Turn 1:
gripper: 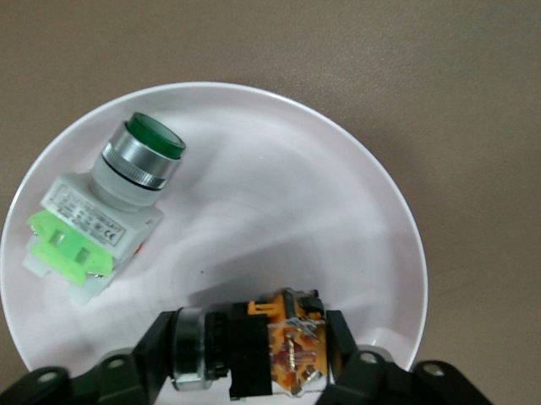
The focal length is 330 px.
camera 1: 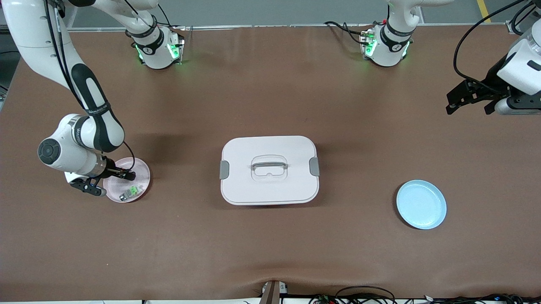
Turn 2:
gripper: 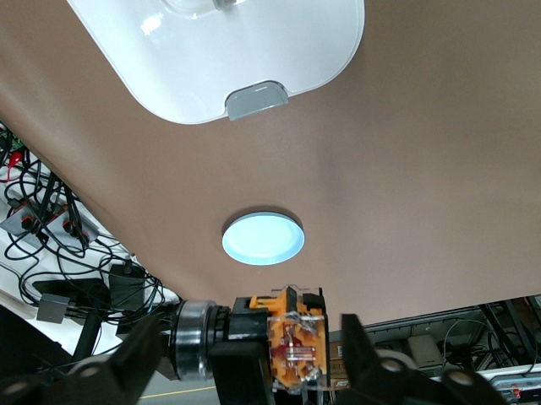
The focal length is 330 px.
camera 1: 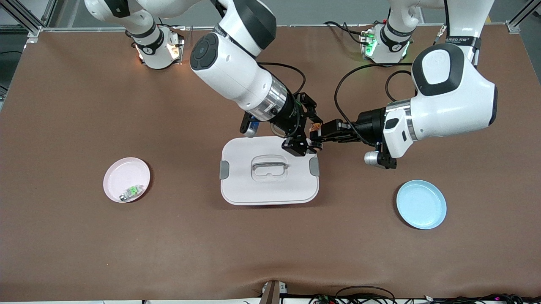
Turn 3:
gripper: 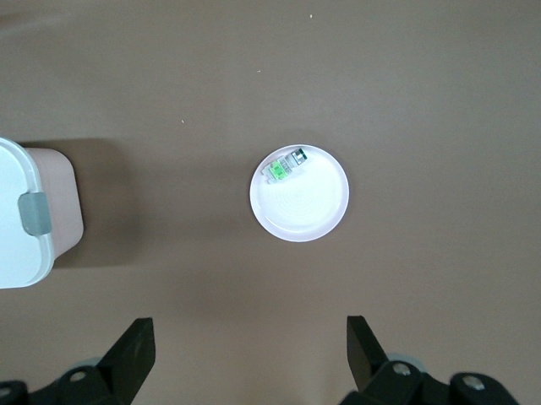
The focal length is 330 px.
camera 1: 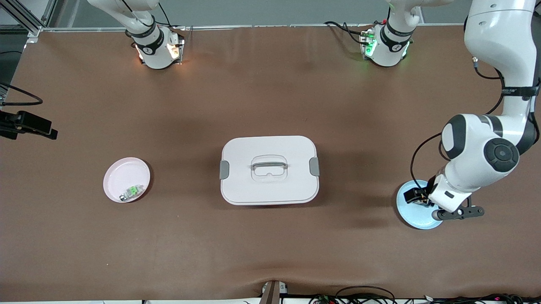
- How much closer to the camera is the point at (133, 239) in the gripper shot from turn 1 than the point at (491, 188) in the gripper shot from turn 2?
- 0.547 m.
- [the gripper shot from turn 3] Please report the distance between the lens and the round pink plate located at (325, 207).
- 0.632 m.
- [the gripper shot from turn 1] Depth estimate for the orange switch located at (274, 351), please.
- 0.136 m.
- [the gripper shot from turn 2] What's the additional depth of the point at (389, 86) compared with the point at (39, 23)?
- 0.088 m.
